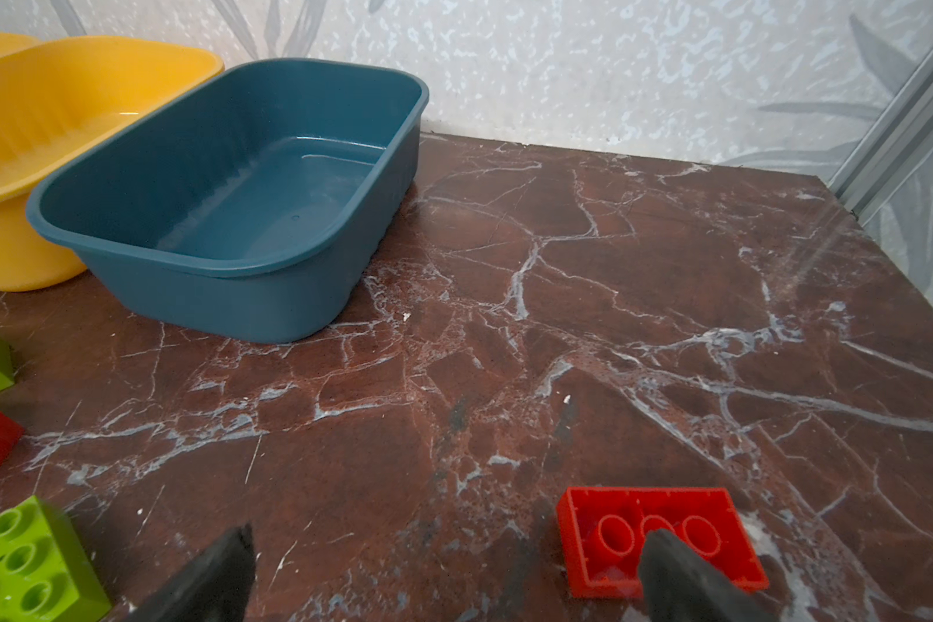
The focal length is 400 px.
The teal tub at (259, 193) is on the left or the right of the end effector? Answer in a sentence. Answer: Compared with the jaws, the teal tub at (259, 193) is off to the left.
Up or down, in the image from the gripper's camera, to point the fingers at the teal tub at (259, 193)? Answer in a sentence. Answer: The gripper, to aim squarely at the teal tub at (259, 193), must move in the image up.
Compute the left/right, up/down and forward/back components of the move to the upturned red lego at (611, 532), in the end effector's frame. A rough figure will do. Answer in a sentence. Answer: In the end effector's own frame, reaching the upturned red lego at (611, 532) takes a move of 7cm to the right, 5cm down and 4cm forward.
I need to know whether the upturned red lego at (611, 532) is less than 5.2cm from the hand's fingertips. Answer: no
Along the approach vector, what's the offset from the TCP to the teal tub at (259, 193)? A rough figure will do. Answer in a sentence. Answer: The fingertips would come level with the teal tub at (259, 193) after a forward move of 26cm.
